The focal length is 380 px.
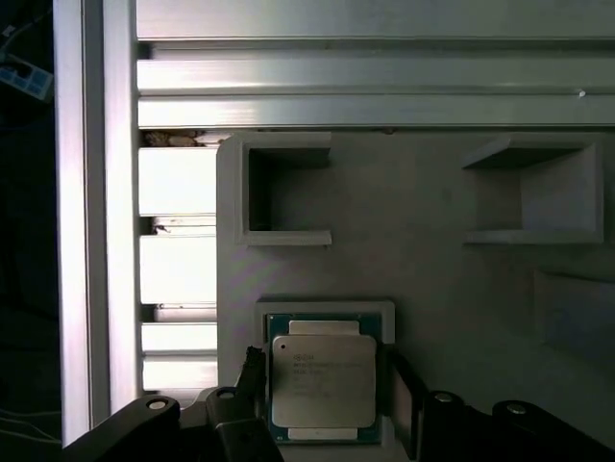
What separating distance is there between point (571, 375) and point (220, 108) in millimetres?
197

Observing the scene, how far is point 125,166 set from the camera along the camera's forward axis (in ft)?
0.561

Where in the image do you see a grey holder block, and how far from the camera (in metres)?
(387, 320), 0.155 metres

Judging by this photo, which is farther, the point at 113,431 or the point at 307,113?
the point at 307,113

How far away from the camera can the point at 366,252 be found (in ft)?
0.542

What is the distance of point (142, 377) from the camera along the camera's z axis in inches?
6.82

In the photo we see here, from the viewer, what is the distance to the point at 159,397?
105 mm

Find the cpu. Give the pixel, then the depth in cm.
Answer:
(323, 380), 15.3 cm

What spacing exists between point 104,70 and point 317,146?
0.371 ft

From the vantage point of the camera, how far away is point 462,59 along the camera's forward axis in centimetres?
17.2

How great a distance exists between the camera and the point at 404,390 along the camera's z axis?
0.122 meters

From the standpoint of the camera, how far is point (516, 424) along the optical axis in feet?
0.300

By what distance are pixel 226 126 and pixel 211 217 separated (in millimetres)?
41

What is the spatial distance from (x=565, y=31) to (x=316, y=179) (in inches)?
5.22

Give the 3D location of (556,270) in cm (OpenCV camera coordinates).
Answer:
(11.1, 1.4, 16.6)

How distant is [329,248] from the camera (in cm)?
16.5

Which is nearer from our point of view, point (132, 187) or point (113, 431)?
point (113, 431)

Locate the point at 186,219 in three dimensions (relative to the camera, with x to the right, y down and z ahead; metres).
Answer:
(-0.054, -0.008, 0.172)
